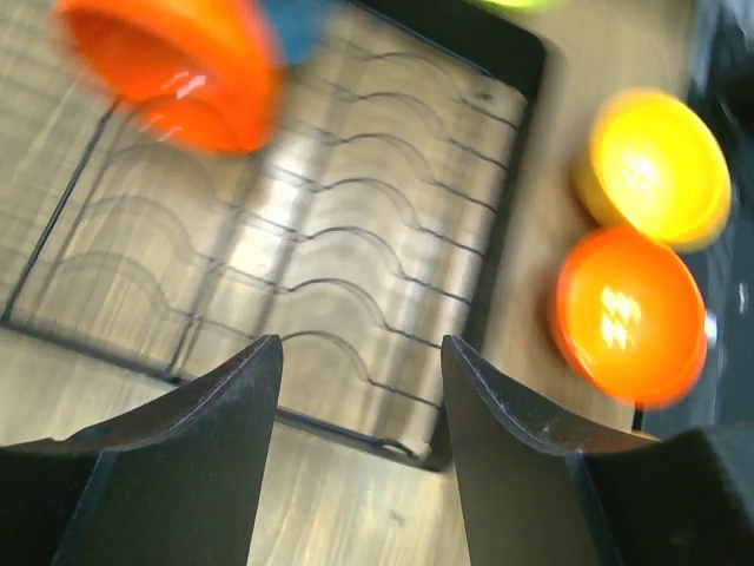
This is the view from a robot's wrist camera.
Measure the gap from the fingertips to the orange bowl at [627, 305]. Give it in meters.
=> 0.253 m.
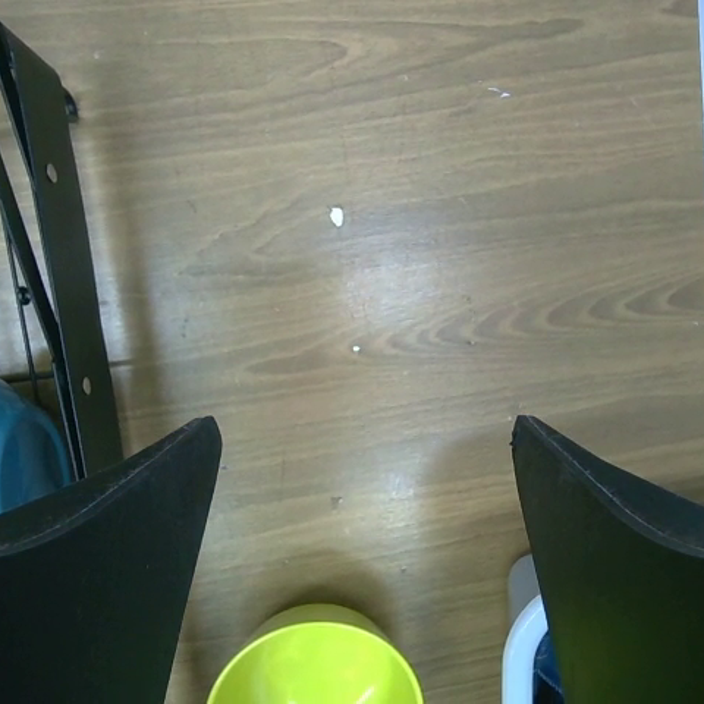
Measure the gap from the fingertips to the lime green bowl at [316, 653]. Give it in meters.
=> 0.247 m.
